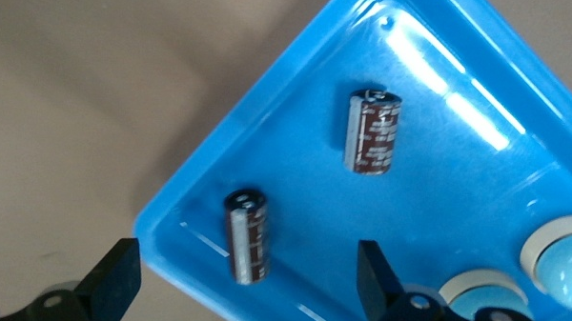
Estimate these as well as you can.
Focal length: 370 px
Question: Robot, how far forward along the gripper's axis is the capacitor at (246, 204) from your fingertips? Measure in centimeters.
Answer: Approx. 8.0 cm

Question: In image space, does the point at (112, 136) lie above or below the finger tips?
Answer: Above

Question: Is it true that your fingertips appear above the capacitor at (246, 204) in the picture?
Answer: No

